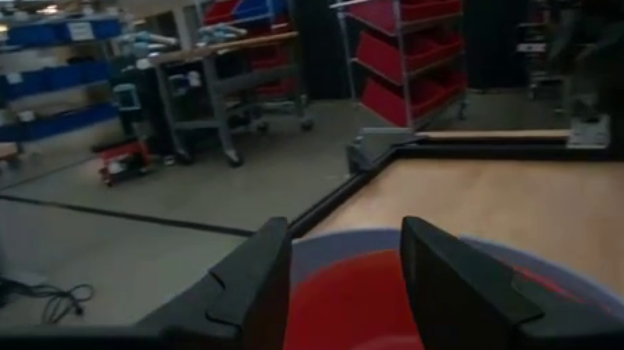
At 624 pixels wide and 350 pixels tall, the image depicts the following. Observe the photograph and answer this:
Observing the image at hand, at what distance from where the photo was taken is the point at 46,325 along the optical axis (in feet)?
5.988

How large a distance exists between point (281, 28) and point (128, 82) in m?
1.906

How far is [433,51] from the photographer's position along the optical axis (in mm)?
3317

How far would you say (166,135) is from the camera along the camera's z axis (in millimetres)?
4000

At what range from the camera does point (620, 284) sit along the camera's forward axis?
15.13 inches

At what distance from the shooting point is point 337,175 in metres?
3.035

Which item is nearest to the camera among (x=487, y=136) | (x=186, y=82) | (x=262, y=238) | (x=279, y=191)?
(x=262, y=238)

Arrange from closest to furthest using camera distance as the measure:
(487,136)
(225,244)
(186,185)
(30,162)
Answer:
1. (487,136)
2. (225,244)
3. (186,185)
4. (30,162)

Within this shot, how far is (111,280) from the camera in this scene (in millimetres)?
2120

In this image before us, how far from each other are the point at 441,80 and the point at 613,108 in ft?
10.666

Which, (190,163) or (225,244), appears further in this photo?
(190,163)

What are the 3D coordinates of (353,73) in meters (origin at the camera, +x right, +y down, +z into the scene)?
(0.336, -0.825, 3.512)

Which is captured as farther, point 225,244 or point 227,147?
point 227,147

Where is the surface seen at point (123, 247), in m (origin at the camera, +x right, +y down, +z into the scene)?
(-1.062, 0.404, 2.456)

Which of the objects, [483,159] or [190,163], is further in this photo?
[190,163]

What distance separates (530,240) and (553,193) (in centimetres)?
13.8

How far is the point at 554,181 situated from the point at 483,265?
2.044 ft

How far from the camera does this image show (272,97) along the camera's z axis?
14.680ft

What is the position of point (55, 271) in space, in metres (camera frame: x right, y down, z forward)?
(-1.351, 0.507, 2.298)

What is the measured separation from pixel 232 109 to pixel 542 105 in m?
2.742

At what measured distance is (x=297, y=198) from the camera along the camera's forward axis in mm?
2767

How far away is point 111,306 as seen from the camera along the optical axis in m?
1.895

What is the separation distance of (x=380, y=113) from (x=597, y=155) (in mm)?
2709
